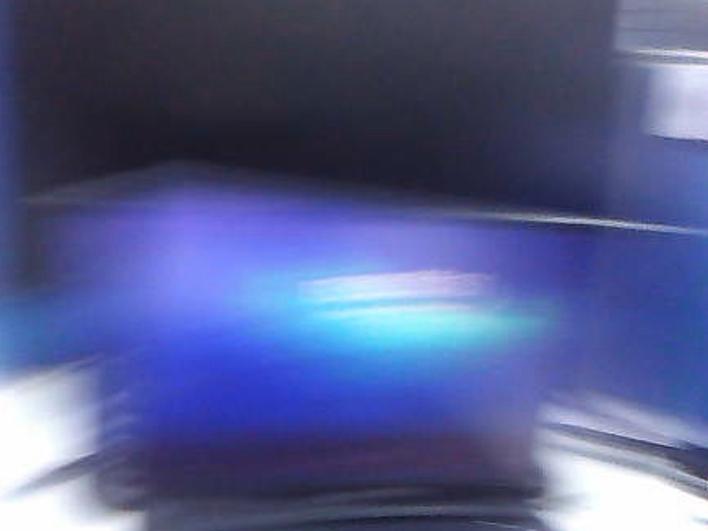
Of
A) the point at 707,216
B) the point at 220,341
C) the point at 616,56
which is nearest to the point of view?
the point at 220,341

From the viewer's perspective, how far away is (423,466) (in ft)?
1.762

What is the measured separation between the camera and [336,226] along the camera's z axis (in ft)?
1.461

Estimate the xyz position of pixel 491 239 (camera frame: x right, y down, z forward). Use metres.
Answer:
(0.090, -0.017, 0.488)

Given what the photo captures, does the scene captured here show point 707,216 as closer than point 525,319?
No

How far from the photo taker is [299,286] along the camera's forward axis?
45.0 centimetres

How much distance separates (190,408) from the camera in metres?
0.454

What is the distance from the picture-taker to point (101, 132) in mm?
499

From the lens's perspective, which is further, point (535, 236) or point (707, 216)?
point (707, 216)

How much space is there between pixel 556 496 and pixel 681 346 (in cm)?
40.7

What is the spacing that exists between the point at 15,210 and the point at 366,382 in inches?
10.62

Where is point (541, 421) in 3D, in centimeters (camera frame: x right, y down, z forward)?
(14.1, 11.8, 56.1)

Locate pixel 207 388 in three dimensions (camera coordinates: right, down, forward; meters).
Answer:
(-0.091, 0.077, 0.453)

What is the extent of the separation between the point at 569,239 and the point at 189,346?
10.39 inches

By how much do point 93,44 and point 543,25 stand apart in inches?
13.84

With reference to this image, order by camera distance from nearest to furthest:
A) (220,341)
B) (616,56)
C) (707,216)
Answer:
1. (220,341)
2. (616,56)
3. (707,216)

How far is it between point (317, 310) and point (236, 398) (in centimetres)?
7.6

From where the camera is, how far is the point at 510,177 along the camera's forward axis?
644 mm

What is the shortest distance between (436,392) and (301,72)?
25.1cm

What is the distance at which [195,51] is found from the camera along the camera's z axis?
1.658ft

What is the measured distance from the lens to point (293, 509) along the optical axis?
0.510 m

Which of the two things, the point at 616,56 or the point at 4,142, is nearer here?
the point at 4,142

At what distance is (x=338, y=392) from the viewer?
489mm
